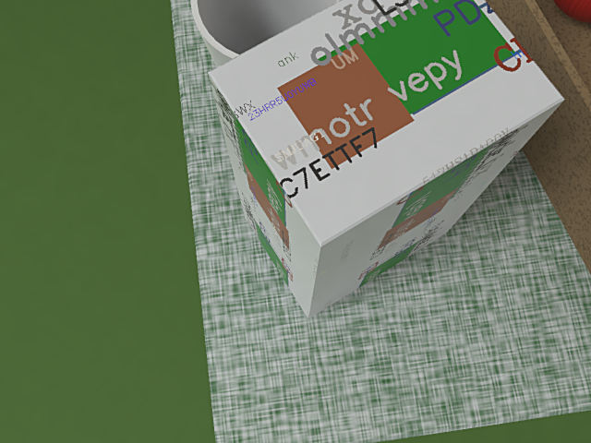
Q: Could you estimate how far the box at 373,133 is from the camera, in m? Leave out the unit.
A: 0.197
Q: How far into the scene is the spot at 549,119, counting from the camera, in m? Leave out the unit.
A: 0.333
Q: Range to the spot at 427,62, in m? Leave out the unit.
A: 0.204
Q: What depth does the camera see the spot at 247,80 at, in m? Leave out the unit.
A: 0.202
Q: Where along the depth axis is the spot at 269,102, counting from the camera, in m? Leave out the unit.
A: 0.200
